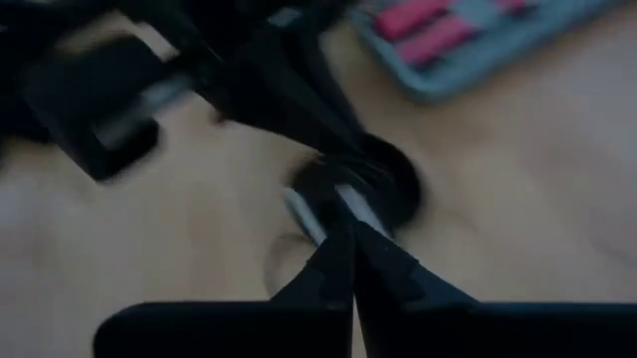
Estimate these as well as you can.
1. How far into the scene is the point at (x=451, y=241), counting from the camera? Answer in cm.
Around 18.6 cm.
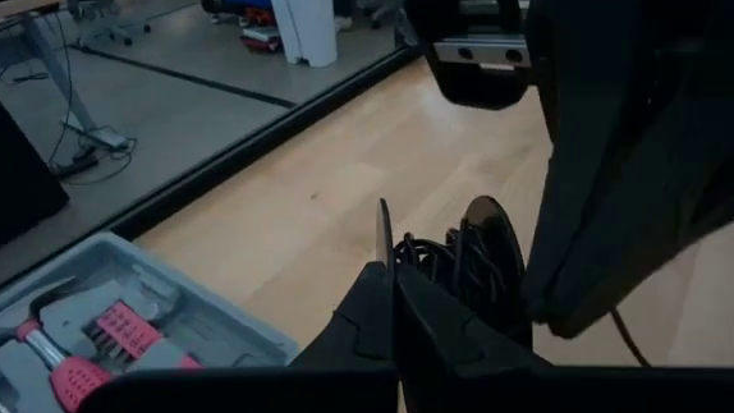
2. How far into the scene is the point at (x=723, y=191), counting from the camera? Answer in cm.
Around 9.6 cm.
